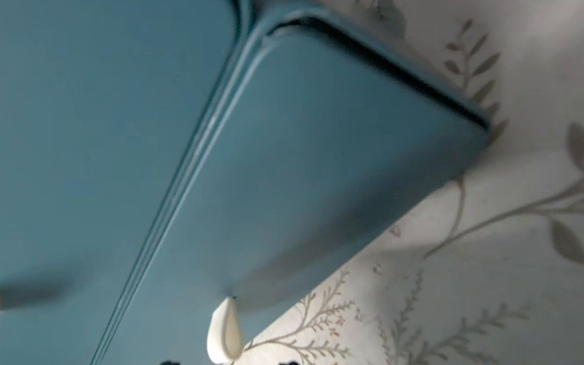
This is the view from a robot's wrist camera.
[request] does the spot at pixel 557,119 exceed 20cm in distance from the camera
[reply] no
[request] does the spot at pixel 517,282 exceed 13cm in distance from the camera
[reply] no
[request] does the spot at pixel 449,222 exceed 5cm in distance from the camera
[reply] yes
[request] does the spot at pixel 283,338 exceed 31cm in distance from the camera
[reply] no
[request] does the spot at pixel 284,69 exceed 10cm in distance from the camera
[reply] no
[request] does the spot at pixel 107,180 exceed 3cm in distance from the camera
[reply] yes
